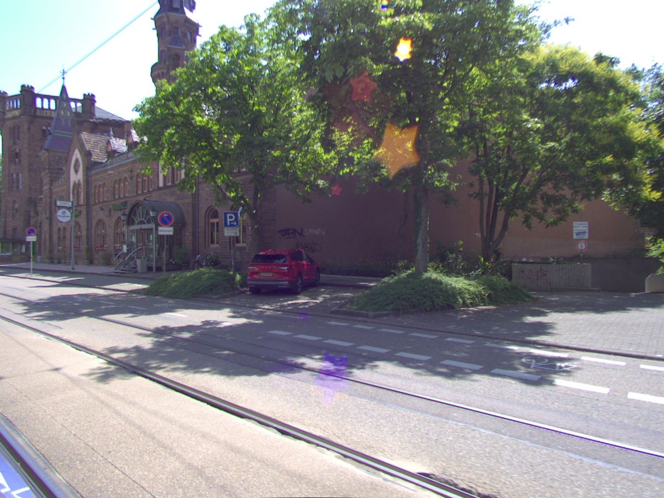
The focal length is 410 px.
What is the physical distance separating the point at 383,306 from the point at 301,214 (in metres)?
13.3

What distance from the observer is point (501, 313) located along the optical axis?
9.78 meters

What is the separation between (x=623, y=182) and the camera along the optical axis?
15.9 m

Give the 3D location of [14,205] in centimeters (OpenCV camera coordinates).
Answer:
(-4422, -588, 5590)

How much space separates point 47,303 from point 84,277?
15.1m

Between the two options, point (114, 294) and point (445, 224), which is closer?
point (114, 294)

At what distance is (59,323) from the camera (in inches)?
352

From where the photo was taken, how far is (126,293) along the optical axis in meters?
17.1

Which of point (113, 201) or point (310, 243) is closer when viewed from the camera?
point (310, 243)

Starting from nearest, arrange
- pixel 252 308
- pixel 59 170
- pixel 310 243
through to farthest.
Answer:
pixel 252 308 < pixel 310 243 < pixel 59 170

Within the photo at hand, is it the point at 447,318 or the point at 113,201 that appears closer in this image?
the point at 447,318

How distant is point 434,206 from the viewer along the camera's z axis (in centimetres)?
2632

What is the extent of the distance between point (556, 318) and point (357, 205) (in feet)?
51.7

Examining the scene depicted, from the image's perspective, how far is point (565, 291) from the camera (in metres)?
14.2

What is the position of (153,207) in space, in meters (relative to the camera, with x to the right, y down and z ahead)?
(-10.80, -2.42, 24.63)

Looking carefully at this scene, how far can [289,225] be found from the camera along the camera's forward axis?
2236 centimetres

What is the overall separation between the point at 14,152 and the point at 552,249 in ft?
219

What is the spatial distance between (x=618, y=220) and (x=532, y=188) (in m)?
19.6

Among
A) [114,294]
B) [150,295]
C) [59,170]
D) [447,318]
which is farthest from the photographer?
[59,170]

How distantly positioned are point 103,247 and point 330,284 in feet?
84.0

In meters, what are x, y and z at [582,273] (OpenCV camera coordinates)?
(8.77, 0.82, 14.85)

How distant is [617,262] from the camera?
102ft

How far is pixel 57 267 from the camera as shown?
36184 mm
